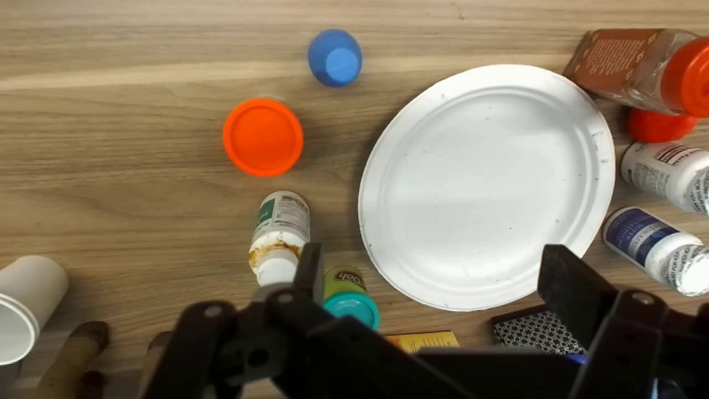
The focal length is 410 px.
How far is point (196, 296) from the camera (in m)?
0.367
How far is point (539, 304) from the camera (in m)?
0.415
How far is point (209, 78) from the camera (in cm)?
29.6
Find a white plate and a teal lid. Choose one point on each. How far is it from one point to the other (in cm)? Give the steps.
White plate: at (481, 183), depth ≈ 35.3 cm
Teal lid: at (353, 305), depth ≈ 32.2 cm
Difference in the image plane ≈ 14.8 cm
Depth difference = 35.3 - 32.2 = 3.1 cm
Distance = √(difference in the image plane² + depth difference²) = √(14.8² + 3.1²) = 15.1 cm
